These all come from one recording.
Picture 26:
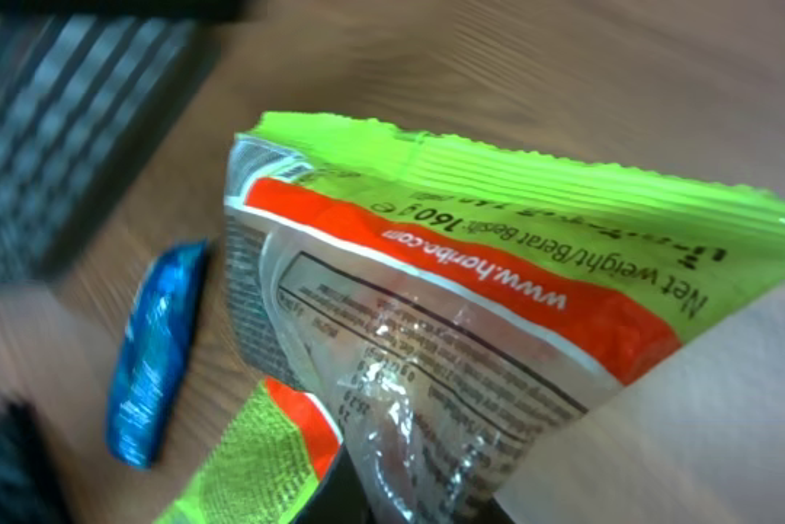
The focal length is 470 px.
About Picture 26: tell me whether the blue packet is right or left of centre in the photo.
Left

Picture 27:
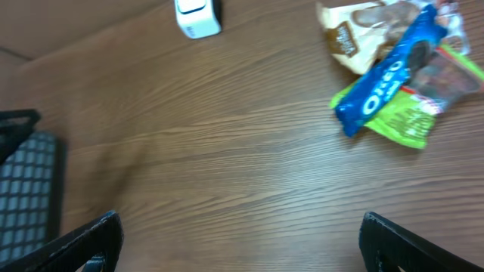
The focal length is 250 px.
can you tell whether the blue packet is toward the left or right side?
Right

